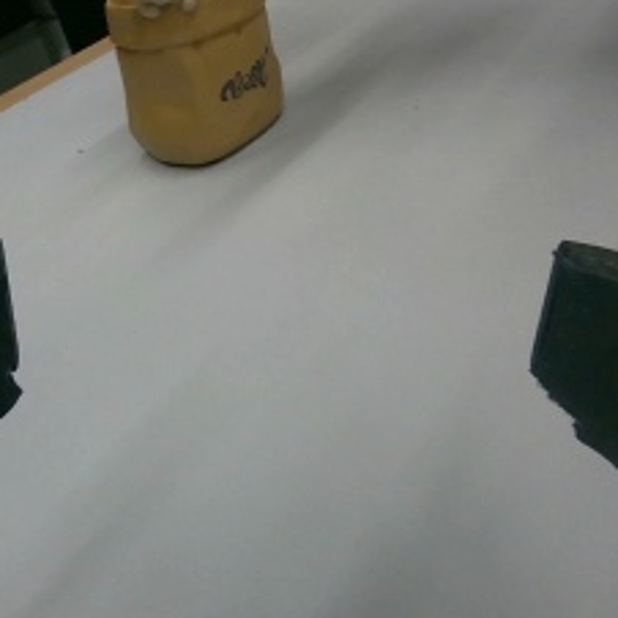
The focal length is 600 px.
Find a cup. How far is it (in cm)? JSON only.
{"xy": [200, 77], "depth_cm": 27.2}
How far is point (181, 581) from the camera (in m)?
0.145
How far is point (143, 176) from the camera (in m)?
0.308
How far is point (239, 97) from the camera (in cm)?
28.7
